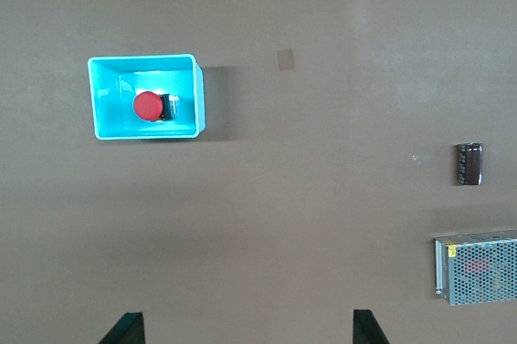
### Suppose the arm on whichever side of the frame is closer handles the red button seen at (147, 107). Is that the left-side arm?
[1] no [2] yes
[2]

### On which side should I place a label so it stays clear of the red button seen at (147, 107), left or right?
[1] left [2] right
[2]

